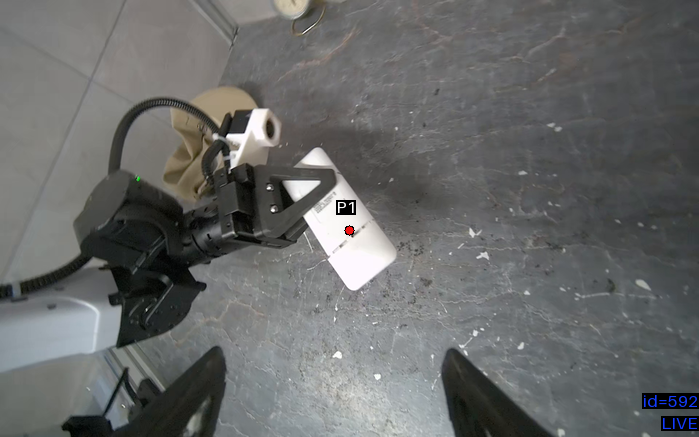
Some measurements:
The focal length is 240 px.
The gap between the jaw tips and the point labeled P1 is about 134 mm.
